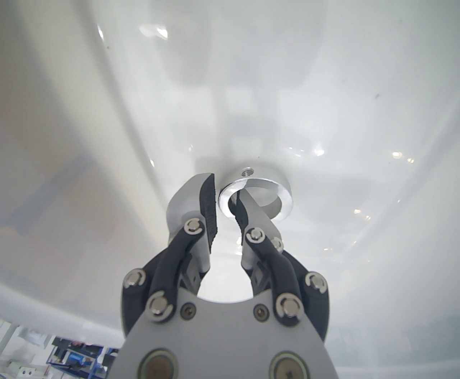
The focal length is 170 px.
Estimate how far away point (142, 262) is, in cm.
19.5
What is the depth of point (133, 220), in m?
0.176
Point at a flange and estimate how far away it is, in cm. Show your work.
Location: (268, 187)
Edges: (221, 188), (291, 194)
Size in pixels = sqrt((291 - 221)^2 + (194 - 188)^2) = 70 px
Actual size: about 4.7 cm
Depth = focal length * actual size / size in pixels = 170 * 4.7 / 70 = 11.4 cm
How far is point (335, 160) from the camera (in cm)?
10.3
